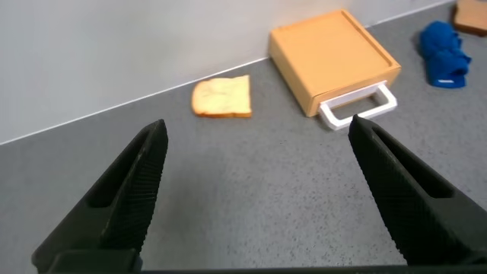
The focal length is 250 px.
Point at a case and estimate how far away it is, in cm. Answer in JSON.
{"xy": [332, 57], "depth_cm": 51.4}
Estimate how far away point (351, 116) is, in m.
0.482
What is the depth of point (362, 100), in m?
0.541
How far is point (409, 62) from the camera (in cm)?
58.2
